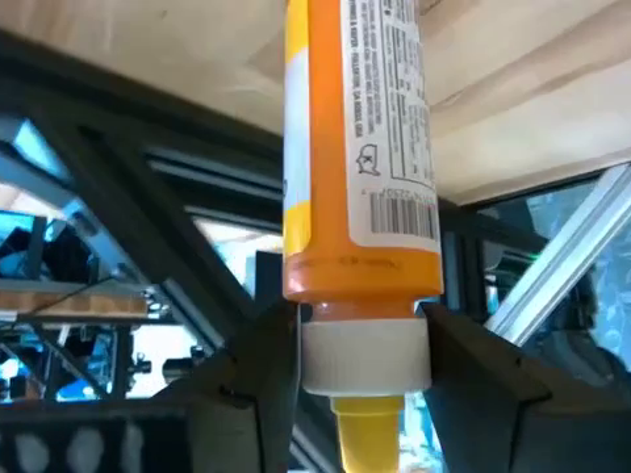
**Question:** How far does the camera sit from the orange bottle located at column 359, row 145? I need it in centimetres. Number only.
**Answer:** 9.0

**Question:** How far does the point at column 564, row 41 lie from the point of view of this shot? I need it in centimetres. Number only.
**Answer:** 13.5

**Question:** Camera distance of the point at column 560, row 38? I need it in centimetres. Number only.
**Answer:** 13.4

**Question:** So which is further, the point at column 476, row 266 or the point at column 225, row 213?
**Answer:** point at column 476, row 266

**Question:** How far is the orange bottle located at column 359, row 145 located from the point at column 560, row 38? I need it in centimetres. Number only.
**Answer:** 9.3

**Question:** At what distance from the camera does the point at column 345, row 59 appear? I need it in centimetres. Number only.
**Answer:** 9.4

